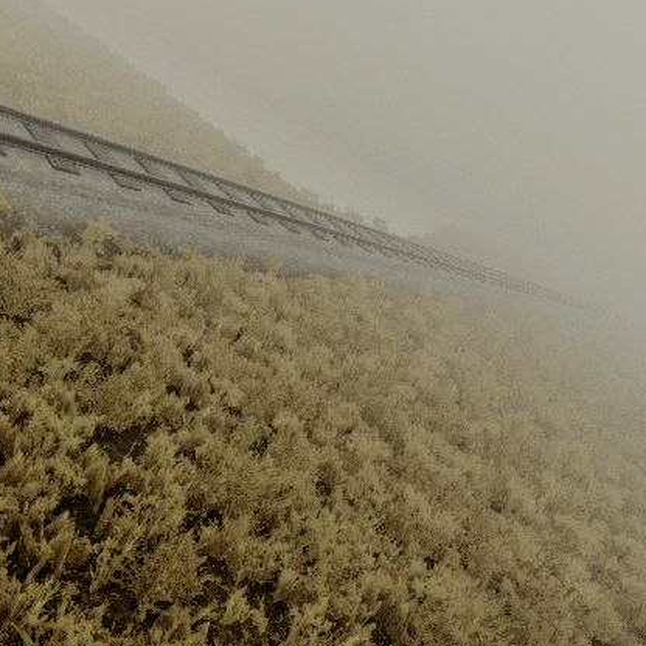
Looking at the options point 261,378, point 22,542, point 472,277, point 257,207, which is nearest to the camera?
point 22,542

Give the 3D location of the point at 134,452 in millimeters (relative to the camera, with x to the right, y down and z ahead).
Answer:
(-1919, 1298, 5036)

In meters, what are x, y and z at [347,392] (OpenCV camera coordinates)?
(0.35, 1.03, 7.82)

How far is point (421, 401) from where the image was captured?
9.29 metres

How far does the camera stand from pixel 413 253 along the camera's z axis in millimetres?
18729

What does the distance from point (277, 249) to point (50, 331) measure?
6.92m

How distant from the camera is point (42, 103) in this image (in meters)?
11.4

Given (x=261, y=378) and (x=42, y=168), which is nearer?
(x=261, y=378)

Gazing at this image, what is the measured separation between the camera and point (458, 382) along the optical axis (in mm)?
11293

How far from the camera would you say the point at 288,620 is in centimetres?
452

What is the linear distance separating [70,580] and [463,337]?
1291 centimetres

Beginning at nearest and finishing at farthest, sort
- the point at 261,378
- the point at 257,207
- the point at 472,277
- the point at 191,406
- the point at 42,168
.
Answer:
1. the point at 191,406
2. the point at 261,378
3. the point at 42,168
4. the point at 257,207
5. the point at 472,277

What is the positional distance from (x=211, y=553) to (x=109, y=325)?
113 inches

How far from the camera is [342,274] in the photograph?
13.0m

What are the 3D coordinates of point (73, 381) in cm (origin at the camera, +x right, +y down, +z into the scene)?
(-274, 63, 534)

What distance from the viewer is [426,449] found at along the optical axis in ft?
23.0

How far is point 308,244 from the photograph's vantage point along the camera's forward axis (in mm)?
13013

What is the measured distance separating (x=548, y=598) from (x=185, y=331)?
5.20 metres

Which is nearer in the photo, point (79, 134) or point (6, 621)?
point (6, 621)
